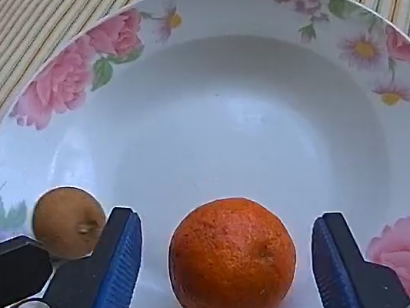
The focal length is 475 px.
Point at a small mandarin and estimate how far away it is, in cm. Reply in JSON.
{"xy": [231, 262], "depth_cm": 11.3}
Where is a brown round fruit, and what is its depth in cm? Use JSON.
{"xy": [67, 221], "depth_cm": 14.6}
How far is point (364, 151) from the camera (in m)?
0.160
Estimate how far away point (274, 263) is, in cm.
11.6
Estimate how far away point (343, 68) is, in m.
0.180
